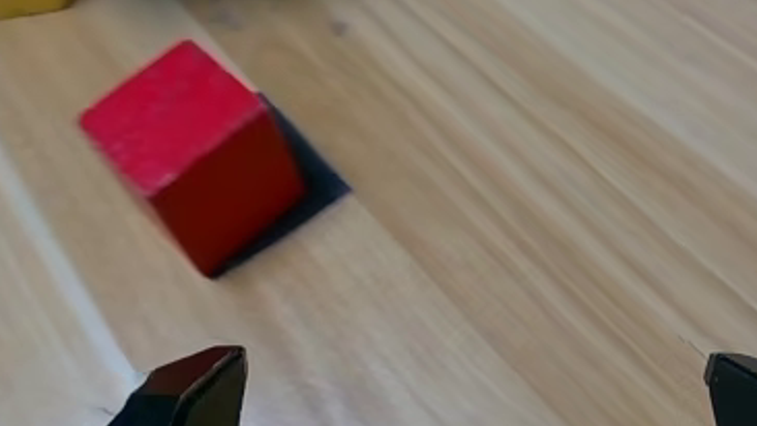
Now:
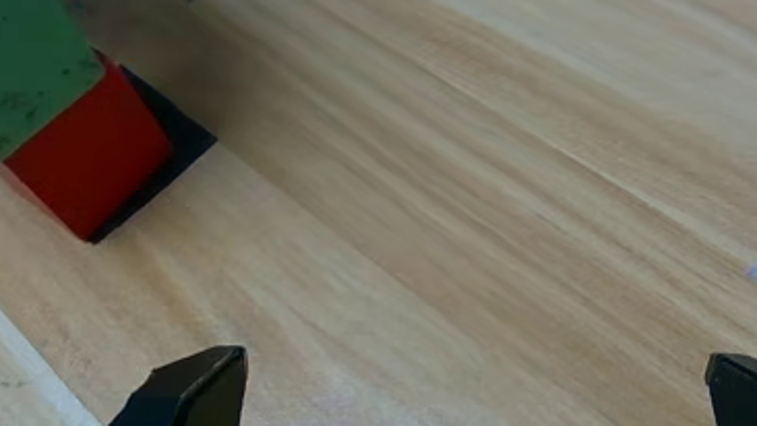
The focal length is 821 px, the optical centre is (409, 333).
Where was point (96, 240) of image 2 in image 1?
[214, 276]
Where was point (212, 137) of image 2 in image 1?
[346, 187]
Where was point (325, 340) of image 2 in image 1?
out of view
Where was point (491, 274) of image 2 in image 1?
[622, 392]
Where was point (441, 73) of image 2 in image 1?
[594, 161]
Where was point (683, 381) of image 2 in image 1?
out of view
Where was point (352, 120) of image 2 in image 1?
[495, 196]
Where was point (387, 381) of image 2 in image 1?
out of view
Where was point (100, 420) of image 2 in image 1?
out of view
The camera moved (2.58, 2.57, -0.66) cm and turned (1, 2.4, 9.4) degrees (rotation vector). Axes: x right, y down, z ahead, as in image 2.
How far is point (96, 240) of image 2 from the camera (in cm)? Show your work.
Same point in image 1: (214, 276)
Lens distortion: small
Corrected for the turn = (214, 276) rotated by (-1, -2.4, -9.4) degrees = (172, 326)
Shift in y = 326 − 240 = 86 px
Pixels from centre = 326 − 333 = -7 px
Depth = (focal length × move down − pixels from centre × move ahead) ÷ shift = (821 × 2.57 − (-7) × (-0.66)) ÷ 86 = (2109.97 − 4.62) ÷ 86 = 2105.35 ÷ 86 = 24.5 cm
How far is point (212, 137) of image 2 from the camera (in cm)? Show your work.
Same point in image 1: (346, 187)
Lens distortion: small
Corrected for the turn = (346, 187) rotated by (-1, -2.4, -9.4) degrees = (290, 216)
Shift in y = 216 − 137 = 79 px
Pixels from centre = 216 − 333 = -117 px
Depth = (focal length × move down − pixels from centre × move ahead) ÷ shift = (821 × 2.57 − (-117) × (-0.66)) ÷ 79 = (2109.97 − 77.22) ÷ 79 = 2032.75 ÷ 79 = 25.7 cm
